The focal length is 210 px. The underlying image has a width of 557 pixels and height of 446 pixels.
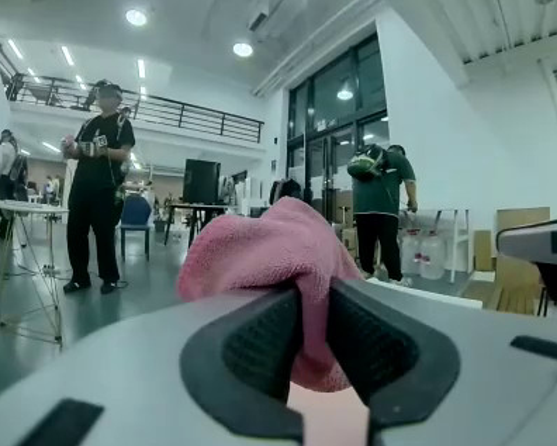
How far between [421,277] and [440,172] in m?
1.438

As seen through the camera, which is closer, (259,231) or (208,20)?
(259,231)

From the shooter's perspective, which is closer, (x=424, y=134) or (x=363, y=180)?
(x=363, y=180)

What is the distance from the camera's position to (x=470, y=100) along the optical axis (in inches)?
71.49

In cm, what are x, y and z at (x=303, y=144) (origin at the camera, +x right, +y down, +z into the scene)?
(59.2, -196.7, 507.8)

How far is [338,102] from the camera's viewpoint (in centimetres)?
403.1

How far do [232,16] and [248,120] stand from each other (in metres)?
2.832

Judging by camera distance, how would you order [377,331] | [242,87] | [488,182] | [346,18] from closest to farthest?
[377,331] < [488,182] < [346,18] < [242,87]

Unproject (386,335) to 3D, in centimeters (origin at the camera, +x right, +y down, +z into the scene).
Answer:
(3.6, 4.2, 6.9)

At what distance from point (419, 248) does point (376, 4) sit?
175.50 inches

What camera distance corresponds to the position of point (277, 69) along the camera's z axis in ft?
15.321

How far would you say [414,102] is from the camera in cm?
245.1

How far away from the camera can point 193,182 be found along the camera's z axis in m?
2.172

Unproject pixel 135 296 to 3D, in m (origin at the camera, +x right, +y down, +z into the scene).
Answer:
(-1.171, 0.634, 1.655)

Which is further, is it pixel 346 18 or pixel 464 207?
pixel 346 18

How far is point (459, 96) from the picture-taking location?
191.8 cm

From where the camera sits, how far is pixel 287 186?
15.833 ft

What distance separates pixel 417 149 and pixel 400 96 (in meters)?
0.955

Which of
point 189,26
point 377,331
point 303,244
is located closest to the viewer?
point 377,331

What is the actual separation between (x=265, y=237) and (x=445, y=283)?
8.481 feet

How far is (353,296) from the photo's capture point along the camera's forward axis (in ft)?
0.293

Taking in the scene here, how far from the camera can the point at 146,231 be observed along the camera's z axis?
8.960 ft

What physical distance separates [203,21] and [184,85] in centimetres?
173.5
